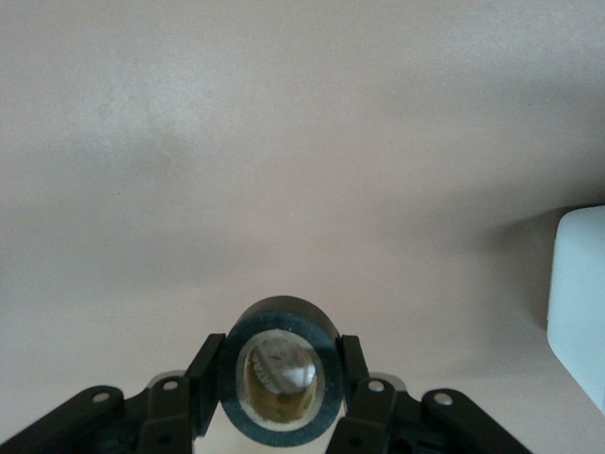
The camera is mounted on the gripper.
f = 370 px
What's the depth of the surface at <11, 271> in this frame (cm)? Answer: The camera is 38.1 cm from the surface at <11, 271>.
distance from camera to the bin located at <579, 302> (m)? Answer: Estimated at 0.277 m.
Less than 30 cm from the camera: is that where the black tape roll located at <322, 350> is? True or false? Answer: true
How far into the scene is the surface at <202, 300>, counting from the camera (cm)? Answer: Roughly 37.1 cm from the viewpoint.
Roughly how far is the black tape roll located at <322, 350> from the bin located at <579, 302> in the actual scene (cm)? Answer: Best guess: 24.3 cm.
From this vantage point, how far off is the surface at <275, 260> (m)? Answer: Approximately 0.347 m.
